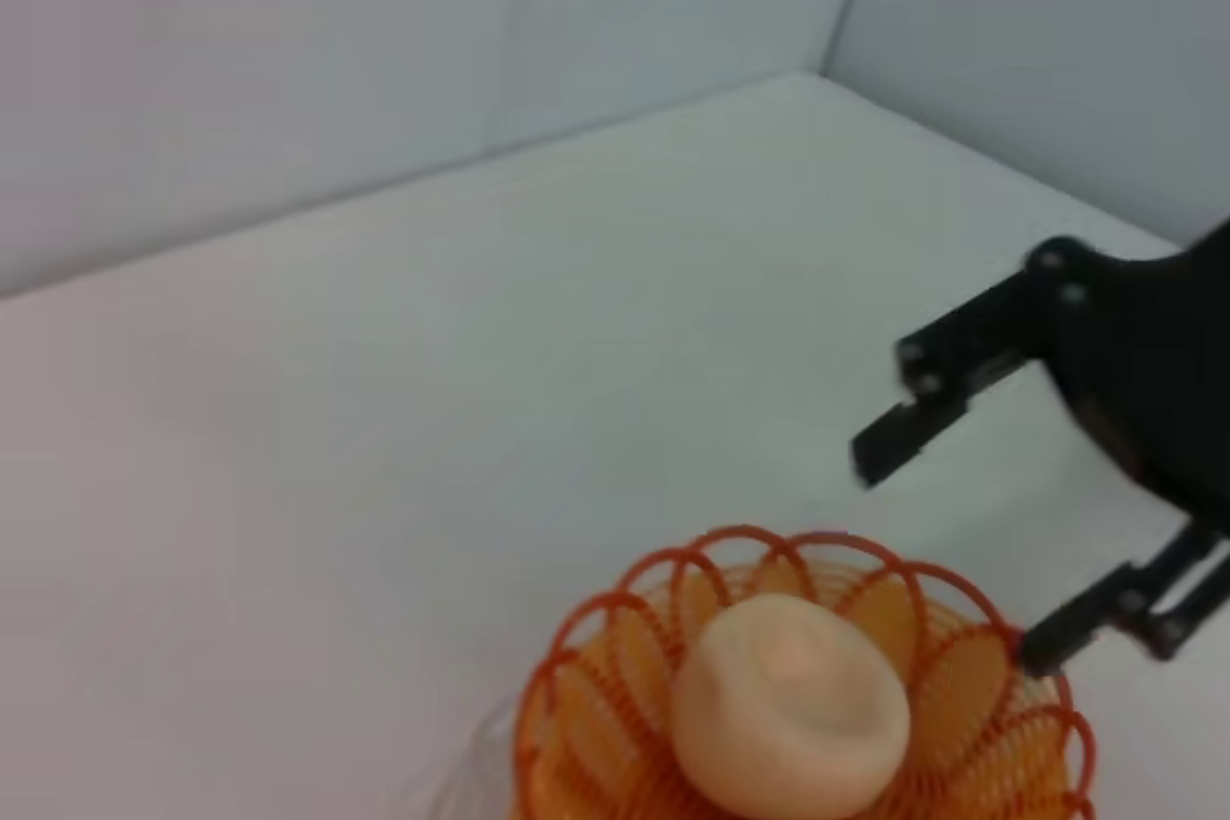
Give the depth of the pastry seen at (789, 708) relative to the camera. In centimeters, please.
approximately 33.3 cm
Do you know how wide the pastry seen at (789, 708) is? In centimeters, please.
approximately 5.9 cm
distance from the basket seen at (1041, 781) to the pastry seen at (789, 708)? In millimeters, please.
approximately 77 mm
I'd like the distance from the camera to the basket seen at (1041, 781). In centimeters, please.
approximately 35.9 cm
